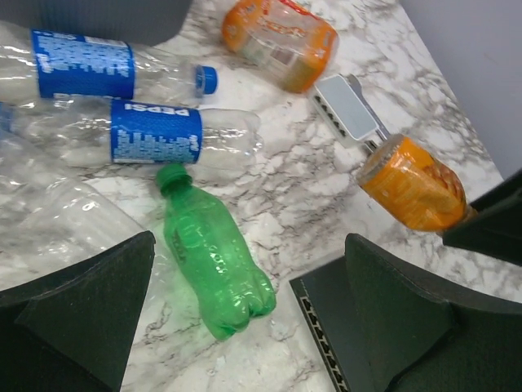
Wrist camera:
What width must the gripper clear to close on the blue label near x=75, y=64? Answer in centimeters. Format: JSON
=> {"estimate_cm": 4.9}
Test: the green plastic bottle near x=234, y=291 width greater than 2.9 centimetres? Format: JSON
=> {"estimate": true}
Compute the depth of the green plastic bottle near x=234, y=291 in camera coordinates. Answer in centimeters. Format: JSON
=> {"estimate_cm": 23.9}
